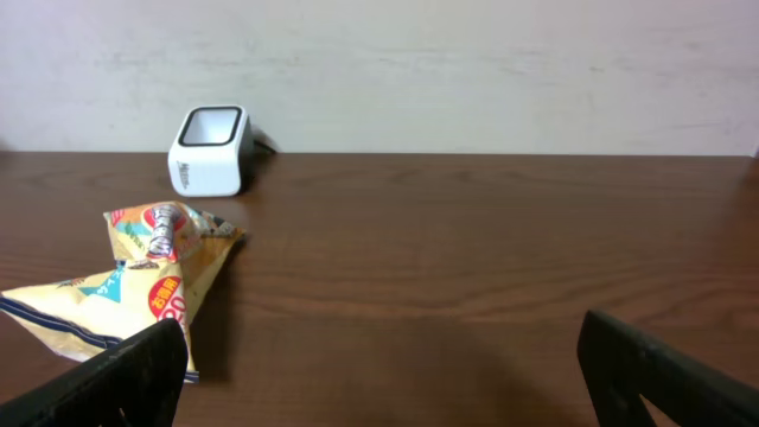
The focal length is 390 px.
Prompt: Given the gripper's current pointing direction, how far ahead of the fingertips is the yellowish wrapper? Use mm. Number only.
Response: 107

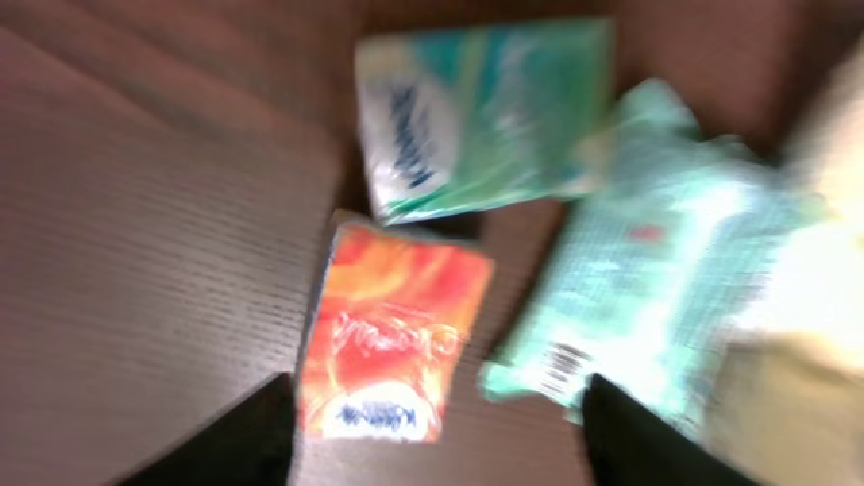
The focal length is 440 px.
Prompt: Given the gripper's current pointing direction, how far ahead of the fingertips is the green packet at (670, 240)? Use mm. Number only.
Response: 60

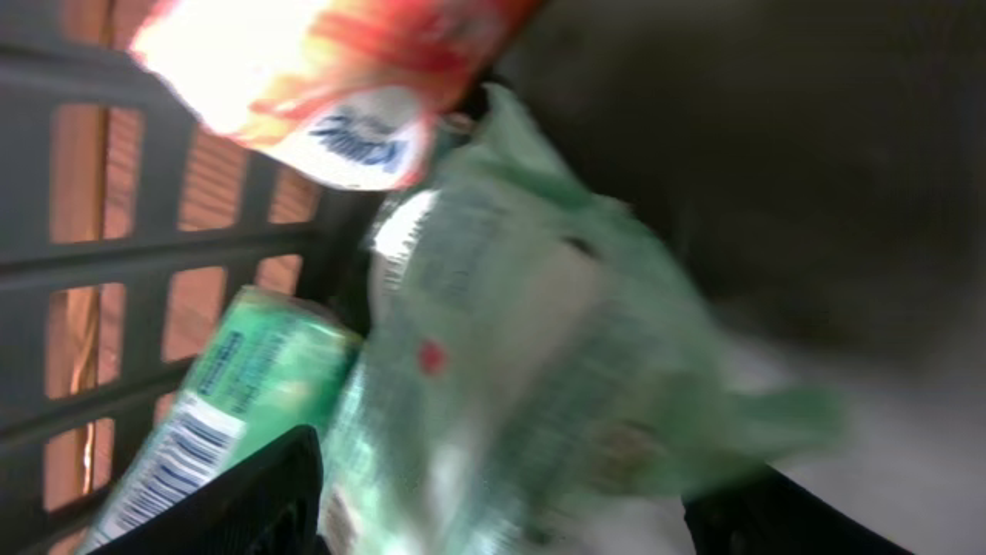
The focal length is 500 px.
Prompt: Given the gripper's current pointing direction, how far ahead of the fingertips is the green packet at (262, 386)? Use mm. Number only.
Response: 17

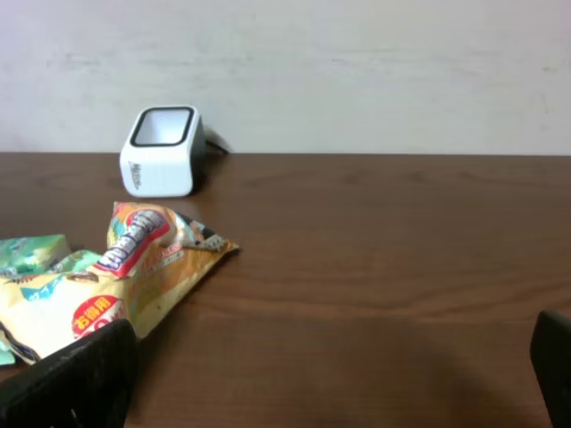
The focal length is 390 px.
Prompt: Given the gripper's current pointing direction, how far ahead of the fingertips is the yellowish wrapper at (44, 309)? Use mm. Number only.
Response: 109

